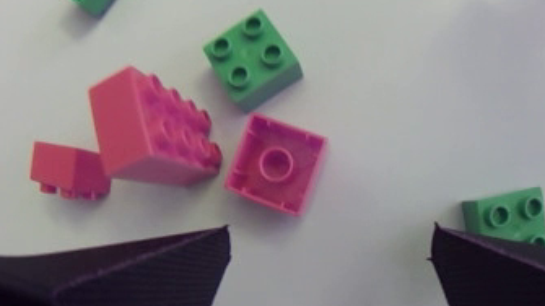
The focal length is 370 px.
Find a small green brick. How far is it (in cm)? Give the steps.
Pixel: (256, 67)
Opposite edges: (221, 81), (284, 41)
Size in pixels = sqrt((284 - 221)^2 + (81 - 41)^2) = 75 px
Real size: about 3.0 cm
Distance from the camera = focal length * real size / size in pixels = 370 * 3.0 / 75 = 14.8 cm
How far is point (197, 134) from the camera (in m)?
0.145
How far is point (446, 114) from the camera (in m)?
0.160
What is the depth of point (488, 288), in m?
0.074
